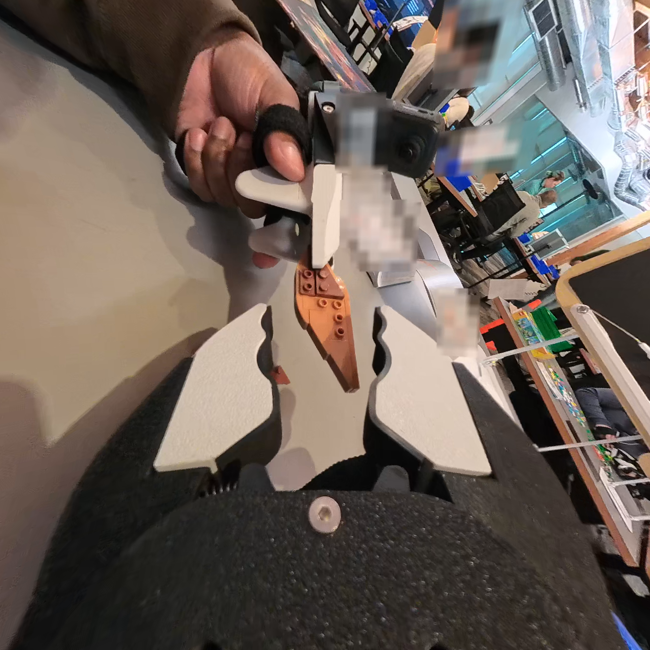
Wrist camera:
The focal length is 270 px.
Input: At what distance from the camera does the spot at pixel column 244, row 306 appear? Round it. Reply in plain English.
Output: Close to 21 centimeters.
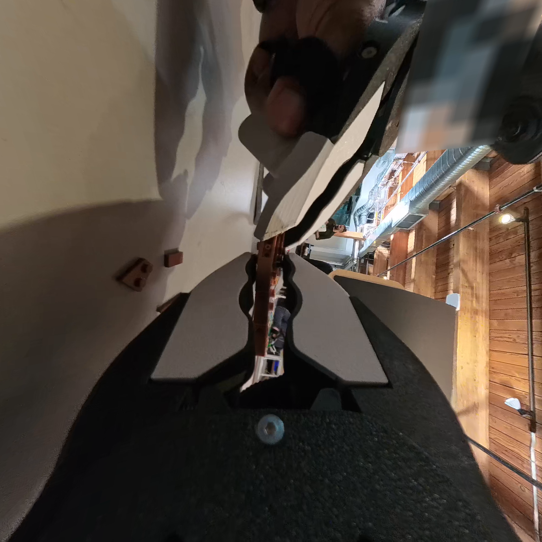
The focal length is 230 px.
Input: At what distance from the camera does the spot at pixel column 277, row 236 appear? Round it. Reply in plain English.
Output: Close to 13 centimeters.
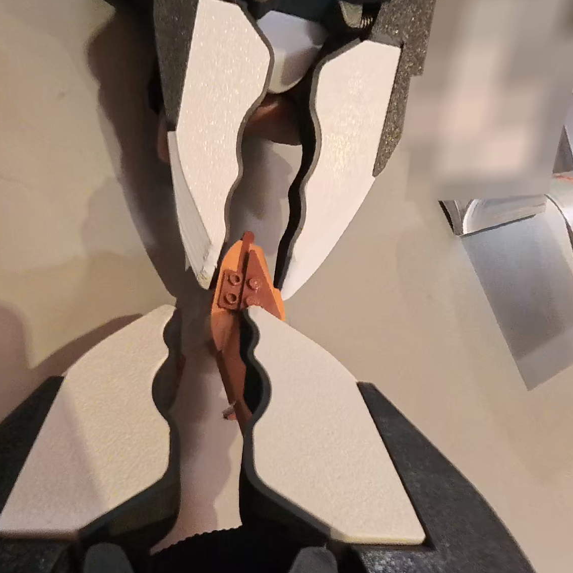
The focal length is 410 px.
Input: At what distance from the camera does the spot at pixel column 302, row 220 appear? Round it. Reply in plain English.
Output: Close to 16 centimeters.
